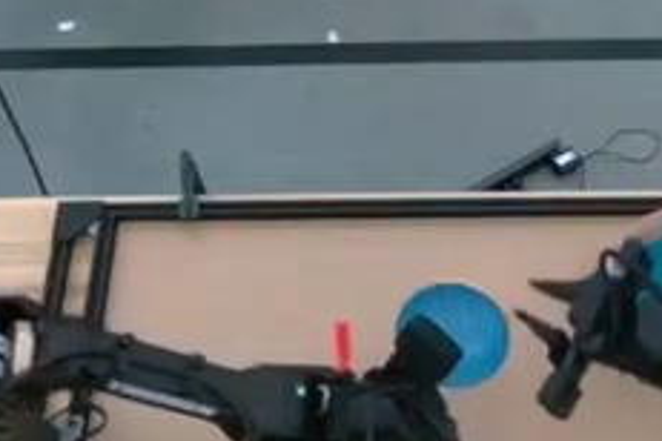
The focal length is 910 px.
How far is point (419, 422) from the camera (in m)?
0.781
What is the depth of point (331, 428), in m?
0.788
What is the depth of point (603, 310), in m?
0.789
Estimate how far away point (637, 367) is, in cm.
82.3
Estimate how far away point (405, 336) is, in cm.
87.9
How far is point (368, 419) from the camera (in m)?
0.780
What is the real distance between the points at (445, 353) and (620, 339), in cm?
16.4
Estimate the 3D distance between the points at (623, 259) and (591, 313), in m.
0.094
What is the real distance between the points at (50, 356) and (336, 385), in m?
0.243
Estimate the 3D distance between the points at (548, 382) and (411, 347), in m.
0.137
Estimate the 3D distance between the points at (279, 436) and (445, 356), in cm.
18.3
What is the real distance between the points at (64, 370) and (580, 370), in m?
0.449
